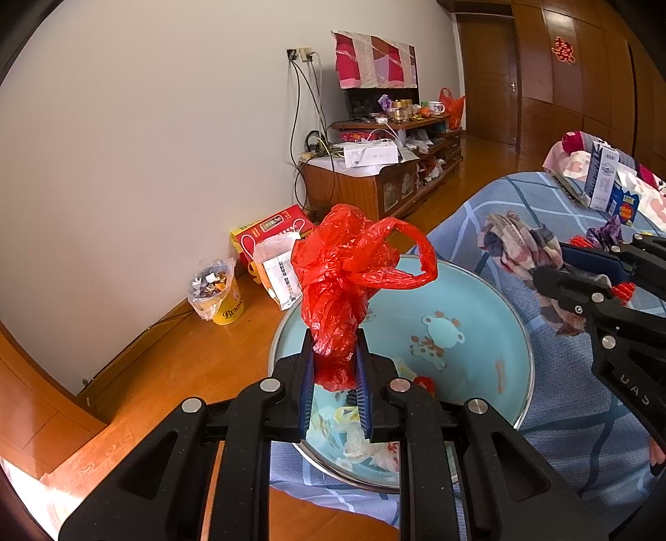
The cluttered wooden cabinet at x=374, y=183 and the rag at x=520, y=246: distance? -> That's roughly 108.6 centimeters.
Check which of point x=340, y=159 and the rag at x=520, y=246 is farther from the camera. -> Point x=340, y=159 is the farther one.
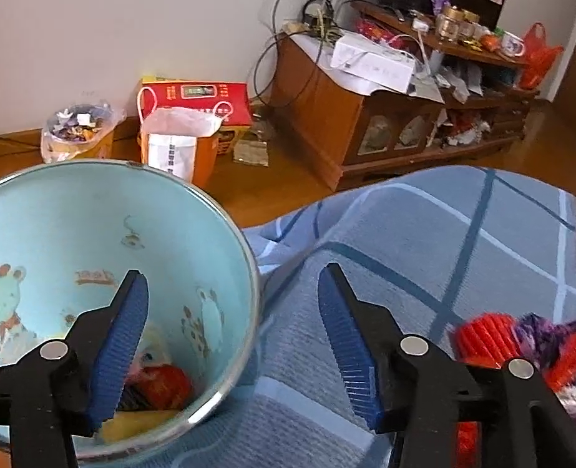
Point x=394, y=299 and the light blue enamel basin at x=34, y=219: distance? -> That's roughly 27.6 centimeters.
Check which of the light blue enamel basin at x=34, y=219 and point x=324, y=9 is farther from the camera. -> Point x=324, y=9 is the farther one.
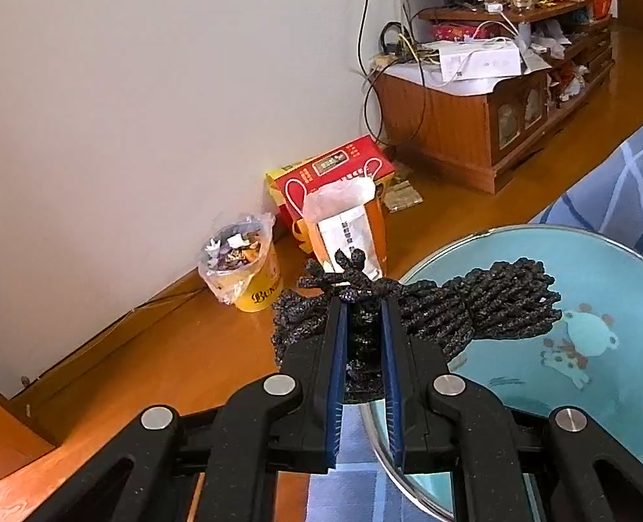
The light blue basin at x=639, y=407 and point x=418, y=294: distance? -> That's roughly 23.3 centimeters.
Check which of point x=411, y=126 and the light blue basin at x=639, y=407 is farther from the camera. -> Point x=411, y=126 is the farther one.
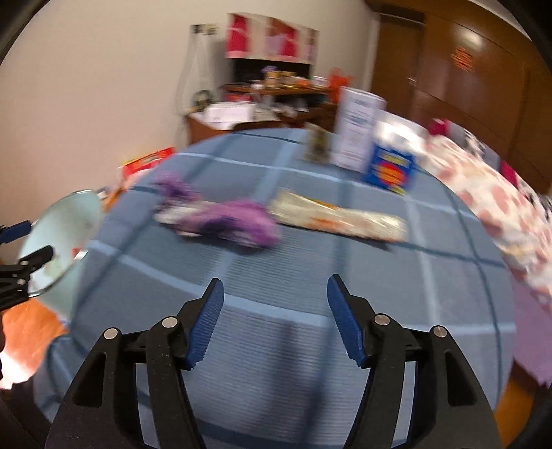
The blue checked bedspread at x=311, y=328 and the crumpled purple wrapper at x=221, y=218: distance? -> That's roughly 12.4 centimeters.
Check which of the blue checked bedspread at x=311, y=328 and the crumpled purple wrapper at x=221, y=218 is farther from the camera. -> The crumpled purple wrapper is the farther one.
